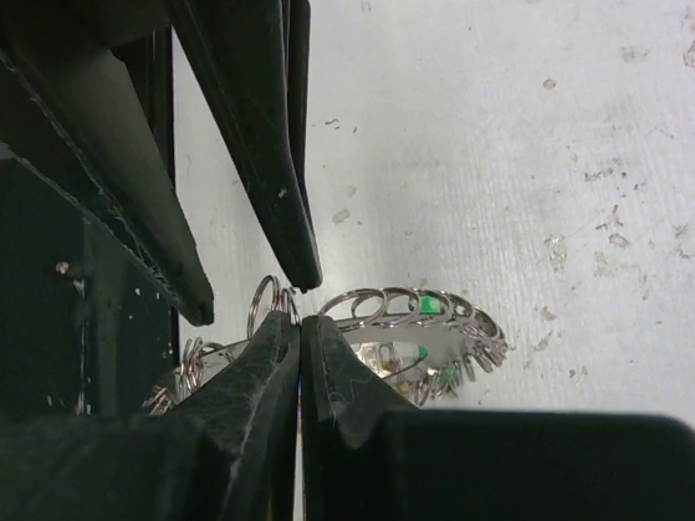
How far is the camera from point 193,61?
0.305 feet

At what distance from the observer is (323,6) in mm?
361

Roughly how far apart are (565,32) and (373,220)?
0.528 ft

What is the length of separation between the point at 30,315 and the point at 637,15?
1.389 feet

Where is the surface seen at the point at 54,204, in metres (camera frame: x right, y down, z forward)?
(-0.203, -0.039, 0.358)

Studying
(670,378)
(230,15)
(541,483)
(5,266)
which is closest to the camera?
(541,483)

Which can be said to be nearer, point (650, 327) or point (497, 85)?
point (650, 327)

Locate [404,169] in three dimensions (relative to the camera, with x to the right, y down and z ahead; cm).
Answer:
(3.4, -5.5, 32.9)

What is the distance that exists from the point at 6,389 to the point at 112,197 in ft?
1.01

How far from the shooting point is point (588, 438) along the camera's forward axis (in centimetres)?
3.4

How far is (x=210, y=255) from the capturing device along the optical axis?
338mm

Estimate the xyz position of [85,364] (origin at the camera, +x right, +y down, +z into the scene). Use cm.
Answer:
(-16.8, 6.7, 33.4)

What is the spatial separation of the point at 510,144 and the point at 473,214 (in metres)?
0.05

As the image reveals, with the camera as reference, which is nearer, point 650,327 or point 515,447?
point 515,447

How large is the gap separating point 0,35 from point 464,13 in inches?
12.40

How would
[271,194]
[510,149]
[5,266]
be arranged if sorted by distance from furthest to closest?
[5,266]
[510,149]
[271,194]

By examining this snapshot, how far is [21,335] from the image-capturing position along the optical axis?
13.54 inches

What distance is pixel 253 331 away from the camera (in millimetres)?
323

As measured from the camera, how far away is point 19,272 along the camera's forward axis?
0.35 m

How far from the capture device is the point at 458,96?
1.094 feet

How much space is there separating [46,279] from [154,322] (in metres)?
0.09

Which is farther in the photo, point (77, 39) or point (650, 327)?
point (650, 327)

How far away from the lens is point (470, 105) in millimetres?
331
